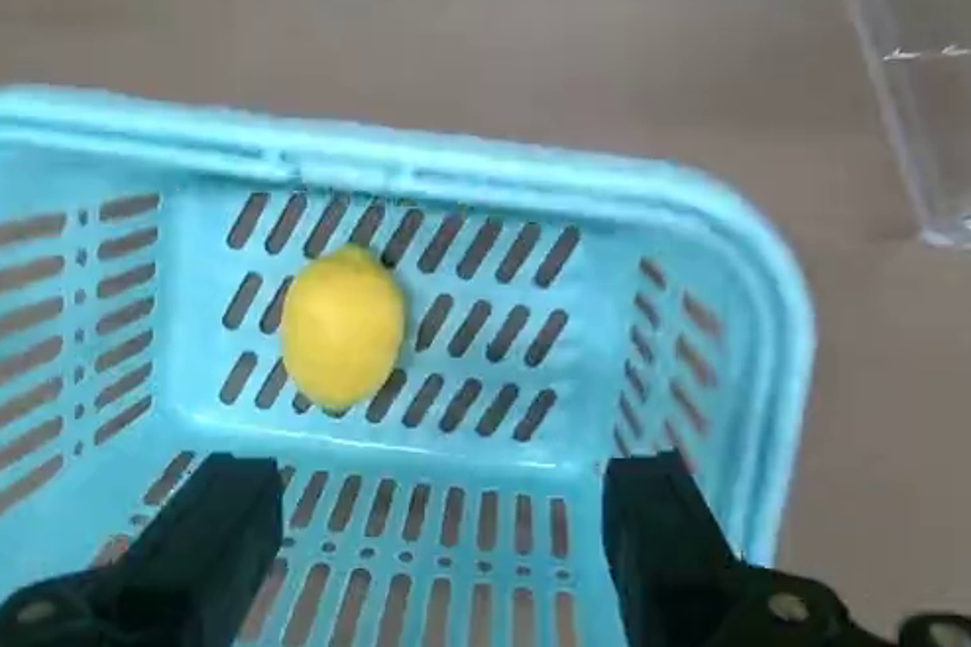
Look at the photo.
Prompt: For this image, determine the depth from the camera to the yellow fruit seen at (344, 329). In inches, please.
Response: 14.9 in.

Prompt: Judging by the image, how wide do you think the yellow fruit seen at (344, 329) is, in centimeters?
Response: 7.0 cm.

